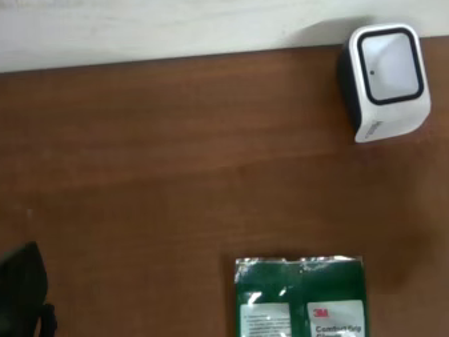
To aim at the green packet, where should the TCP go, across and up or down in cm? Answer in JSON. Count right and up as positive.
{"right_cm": 4, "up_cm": -30}
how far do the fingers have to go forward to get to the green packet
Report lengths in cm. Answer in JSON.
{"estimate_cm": 25}
